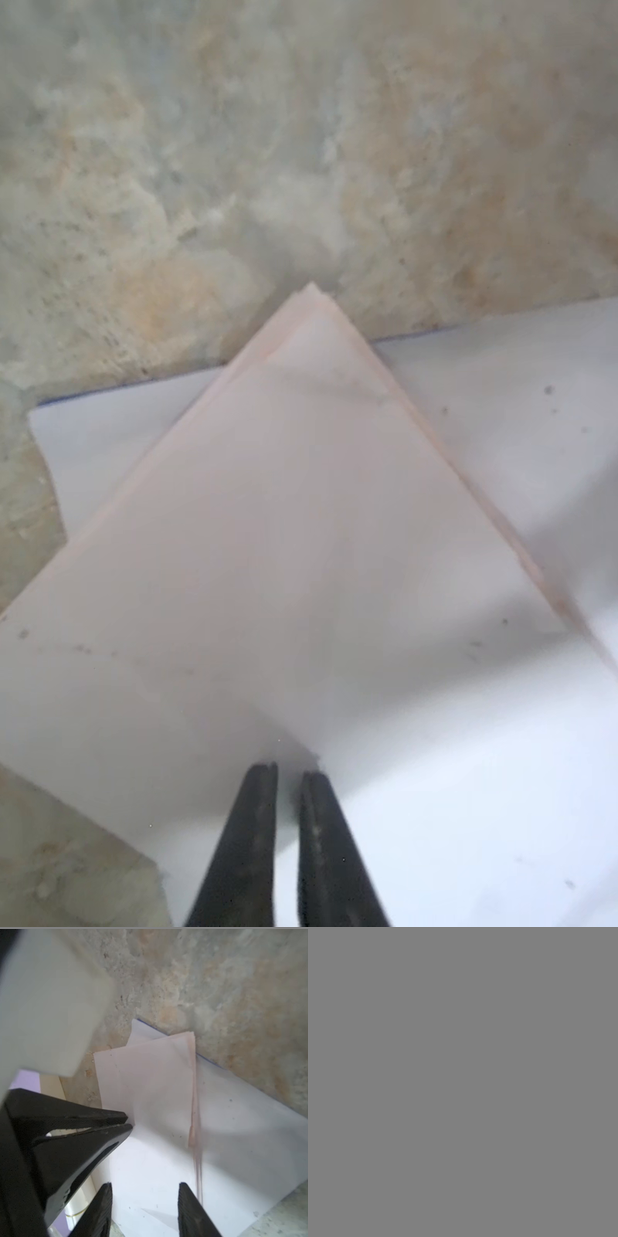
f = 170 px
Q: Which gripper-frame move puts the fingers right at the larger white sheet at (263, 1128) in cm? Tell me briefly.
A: The move is 6.5 cm to the right, 3.3 cm up and 1.0 cm forward.
